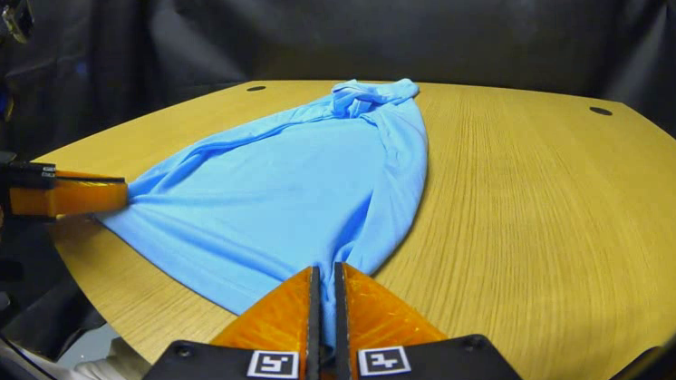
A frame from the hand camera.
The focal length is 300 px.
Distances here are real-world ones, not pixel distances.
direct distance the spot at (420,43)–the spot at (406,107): 31.4 centimetres
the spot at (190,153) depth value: 31.0 centimetres
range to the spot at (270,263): 17.1 centimetres
